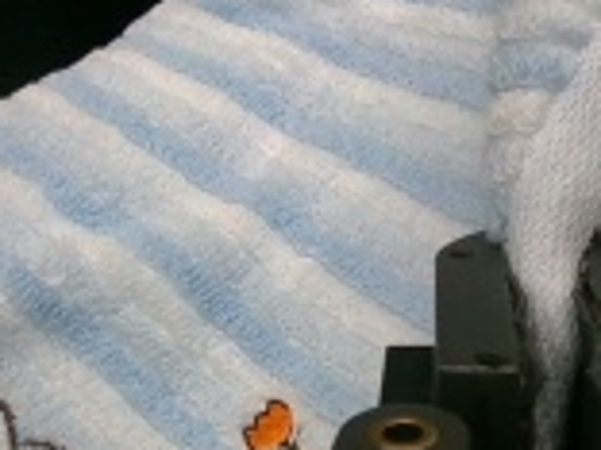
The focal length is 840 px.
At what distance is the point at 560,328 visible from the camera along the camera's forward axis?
0.090 metres

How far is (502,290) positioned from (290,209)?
6.2 centimetres

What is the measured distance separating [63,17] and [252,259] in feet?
3.882

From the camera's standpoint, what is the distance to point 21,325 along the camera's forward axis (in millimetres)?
130

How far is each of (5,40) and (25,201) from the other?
114.9 cm

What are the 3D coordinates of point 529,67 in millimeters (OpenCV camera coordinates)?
(33, -23, 118)

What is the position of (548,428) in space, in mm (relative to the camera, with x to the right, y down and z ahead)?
(27, 22, 87)

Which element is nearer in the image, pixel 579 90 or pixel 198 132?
pixel 579 90

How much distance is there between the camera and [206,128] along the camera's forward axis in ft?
0.530

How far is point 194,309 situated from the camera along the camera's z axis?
0.134 m

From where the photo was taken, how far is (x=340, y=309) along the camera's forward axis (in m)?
0.130

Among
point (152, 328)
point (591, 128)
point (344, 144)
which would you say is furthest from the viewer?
point (344, 144)

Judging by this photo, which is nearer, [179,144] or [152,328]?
[152,328]

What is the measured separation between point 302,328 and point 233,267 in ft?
0.058

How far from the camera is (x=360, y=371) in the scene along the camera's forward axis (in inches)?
4.71

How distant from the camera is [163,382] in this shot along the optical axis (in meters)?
0.127

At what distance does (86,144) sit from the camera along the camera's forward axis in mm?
159

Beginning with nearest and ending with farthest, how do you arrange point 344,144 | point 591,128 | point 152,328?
point 591,128
point 152,328
point 344,144

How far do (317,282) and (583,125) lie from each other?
0.171ft

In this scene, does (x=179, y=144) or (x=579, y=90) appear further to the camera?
(x=179, y=144)

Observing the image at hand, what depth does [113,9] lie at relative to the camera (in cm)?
128.1

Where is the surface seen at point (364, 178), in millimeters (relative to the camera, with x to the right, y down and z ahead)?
(12, -8, 150)

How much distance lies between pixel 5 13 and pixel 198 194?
3.745 ft
